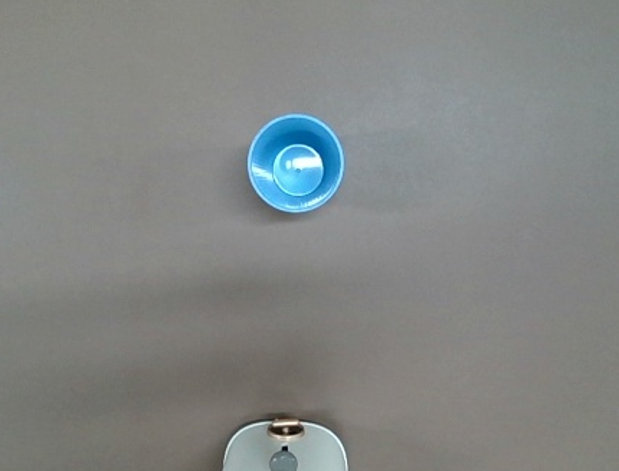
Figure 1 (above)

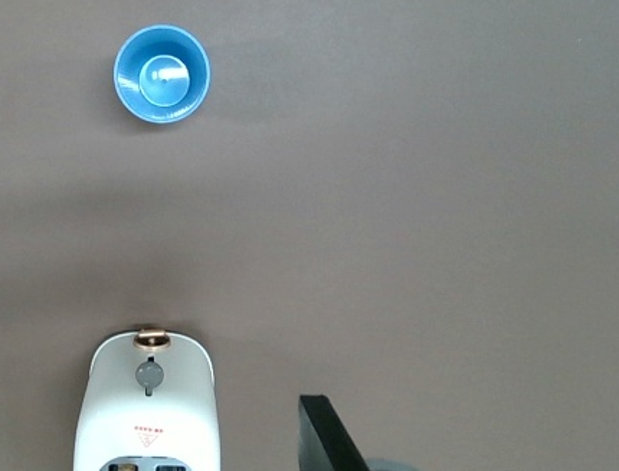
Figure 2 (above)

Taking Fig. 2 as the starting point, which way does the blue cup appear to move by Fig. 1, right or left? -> Right
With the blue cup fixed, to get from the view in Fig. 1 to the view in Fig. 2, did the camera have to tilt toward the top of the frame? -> No
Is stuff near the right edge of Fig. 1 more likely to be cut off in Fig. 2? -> No
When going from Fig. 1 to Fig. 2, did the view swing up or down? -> Down
